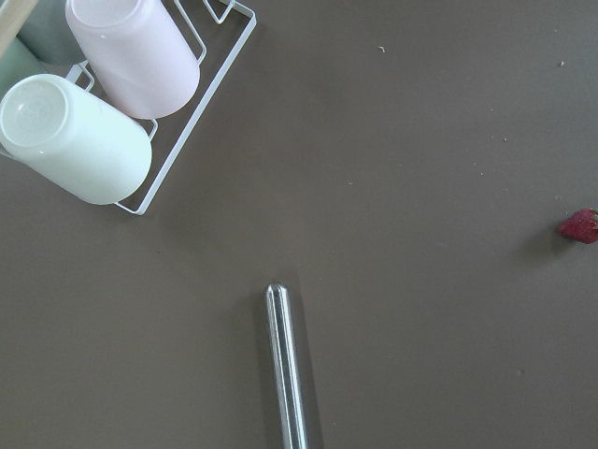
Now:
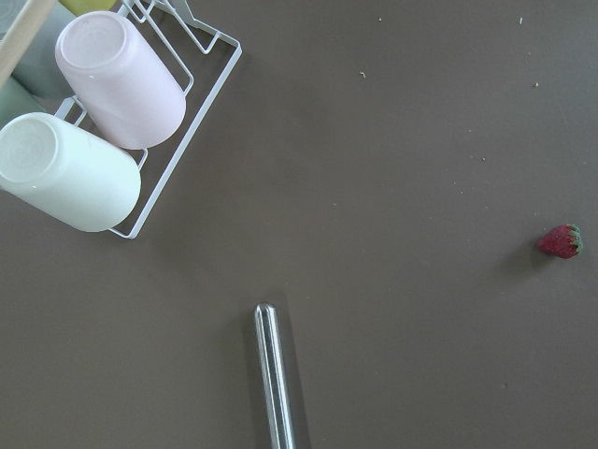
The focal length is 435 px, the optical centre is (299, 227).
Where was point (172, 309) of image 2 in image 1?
[181, 287]
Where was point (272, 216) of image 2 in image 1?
[285, 194]
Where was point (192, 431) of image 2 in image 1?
[200, 412]
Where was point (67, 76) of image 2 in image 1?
[78, 36]
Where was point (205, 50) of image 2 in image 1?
[218, 19]
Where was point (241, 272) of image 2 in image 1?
[252, 251]
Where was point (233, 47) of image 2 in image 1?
[247, 17]
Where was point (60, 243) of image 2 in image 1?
[66, 217]
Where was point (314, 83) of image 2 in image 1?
[331, 57]
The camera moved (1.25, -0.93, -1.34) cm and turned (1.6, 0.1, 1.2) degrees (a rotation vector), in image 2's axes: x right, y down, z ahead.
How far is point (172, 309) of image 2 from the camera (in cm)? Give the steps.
Same point in image 1: (181, 287)
Lens distortion: small
Corrected for the turn = (181, 287) rotated by (-1.6, -0.1, -1.2) degrees = (181, 302)
Parallax in x = 181 - 172 = 9 px, too small to triangulate
Depth: about 42.8 cm
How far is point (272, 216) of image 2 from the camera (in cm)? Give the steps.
Same point in image 1: (285, 194)
Lens distortion: small
Corrected for the turn = (285, 194) rotated by (-1.6, -0.1, -1.2) degrees = (284, 206)
Parallax in x = 284 - 272 = 12 px
Pixels from centre = 284 - 299 = -15 px
Depth = (focal length * move right - pixels from centre * move ahead) / parallax = (435 * 1.25 - (-15) * (-1.34)) / 12 = (543.75 - 20.1) / 12 = 523.65 / 12 = 43.6 cm
